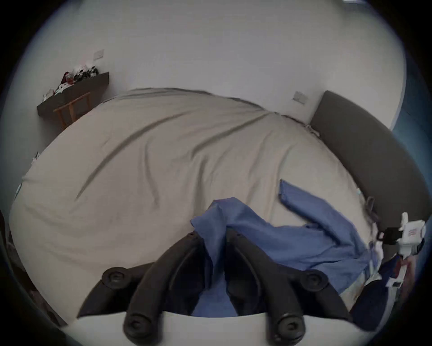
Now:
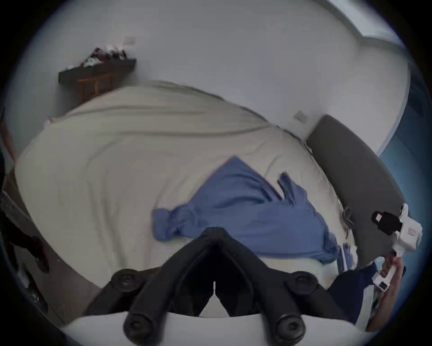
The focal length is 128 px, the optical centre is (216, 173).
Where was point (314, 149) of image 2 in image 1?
[321, 132]
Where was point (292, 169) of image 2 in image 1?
[305, 164]
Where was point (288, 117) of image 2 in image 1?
[286, 100]
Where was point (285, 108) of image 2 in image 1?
[281, 90]
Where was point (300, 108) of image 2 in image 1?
[297, 89]
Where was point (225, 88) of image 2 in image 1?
[210, 81]
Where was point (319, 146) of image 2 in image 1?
[325, 128]
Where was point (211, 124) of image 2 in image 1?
[194, 128]
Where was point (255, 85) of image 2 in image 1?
[243, 71]
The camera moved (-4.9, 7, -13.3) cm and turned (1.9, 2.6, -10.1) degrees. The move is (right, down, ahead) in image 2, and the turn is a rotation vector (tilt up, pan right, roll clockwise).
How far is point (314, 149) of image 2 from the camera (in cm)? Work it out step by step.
Same point in image 1: (321, 132)
Lens distortion: too large to triangulate
Depth ≈ 114.3 cm
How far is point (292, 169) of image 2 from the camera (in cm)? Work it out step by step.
Same point in image 1: (305, 164)
Lens distortion: too large to triangulate
Depth ≈ 59.0 cm
